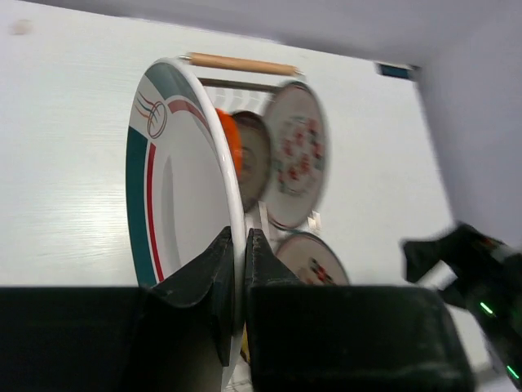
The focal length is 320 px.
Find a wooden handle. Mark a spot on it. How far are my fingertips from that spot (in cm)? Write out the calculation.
Where the fingertips would meet: at (243, 235), depth ~ 14.9 cm
Wooden handle: at (196, 59), depth ~ 37.3 cm
Forward = object depth - fingertip depth = 37.3 - 14.9 = 22.4 cm
Right of the fingertips ~ -6.2 cm
Down from the fingertips ~ -18.0 cm
Straight-line distance = sqrt(forward**2 + right**2 + down**2) = sqrt(22.4**2 + (-6.2)**2 + (-18.0)**2) = 29.4 cm
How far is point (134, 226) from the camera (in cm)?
24.5
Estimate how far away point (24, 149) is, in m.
0.45
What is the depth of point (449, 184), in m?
0.76
